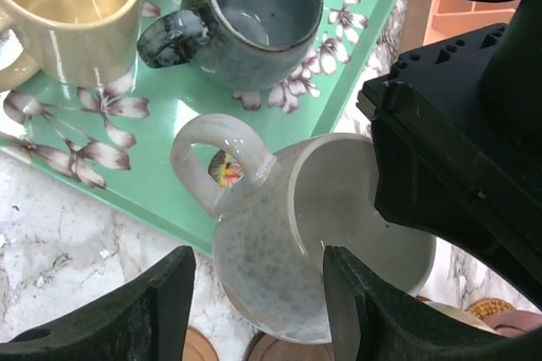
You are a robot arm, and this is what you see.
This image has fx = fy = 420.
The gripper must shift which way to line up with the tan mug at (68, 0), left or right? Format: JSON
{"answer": "left"}
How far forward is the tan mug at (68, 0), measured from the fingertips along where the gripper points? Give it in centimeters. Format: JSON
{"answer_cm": 22}
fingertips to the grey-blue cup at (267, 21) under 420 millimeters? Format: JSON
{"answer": true}
